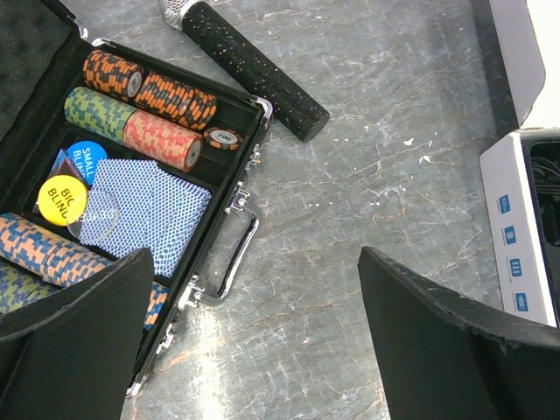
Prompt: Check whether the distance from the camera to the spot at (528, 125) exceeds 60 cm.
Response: no

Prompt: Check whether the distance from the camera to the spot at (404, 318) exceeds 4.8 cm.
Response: yes

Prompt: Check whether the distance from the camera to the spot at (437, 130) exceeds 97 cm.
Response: no

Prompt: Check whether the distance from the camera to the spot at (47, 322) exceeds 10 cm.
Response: no

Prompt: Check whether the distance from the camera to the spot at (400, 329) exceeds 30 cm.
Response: no

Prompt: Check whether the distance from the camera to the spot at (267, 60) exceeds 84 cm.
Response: no

